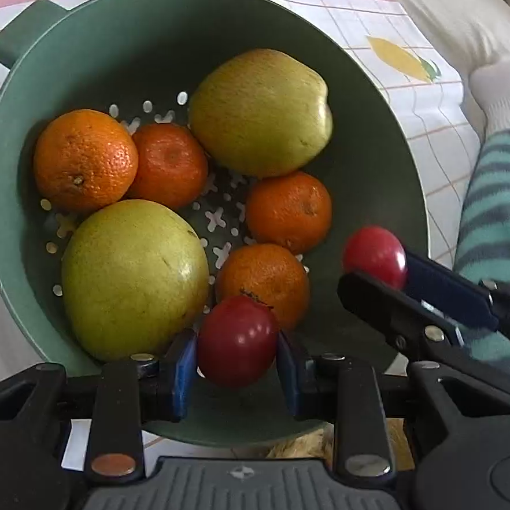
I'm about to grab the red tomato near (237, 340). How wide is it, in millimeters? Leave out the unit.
26
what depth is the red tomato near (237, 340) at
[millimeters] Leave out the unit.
135
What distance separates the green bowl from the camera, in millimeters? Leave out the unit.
189
